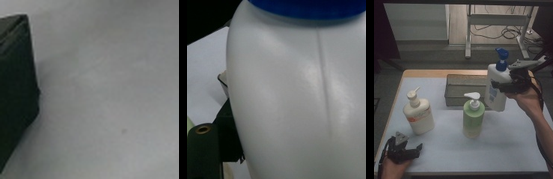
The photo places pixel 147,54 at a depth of 10.7 centimetres.
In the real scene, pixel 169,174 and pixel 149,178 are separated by 0.5 centimetres, point to point.
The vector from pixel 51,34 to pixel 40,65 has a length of 0.9 centimetres.
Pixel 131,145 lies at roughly 10.0 centimetres from the camera.
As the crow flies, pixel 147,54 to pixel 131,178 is 3.3 centimetres.
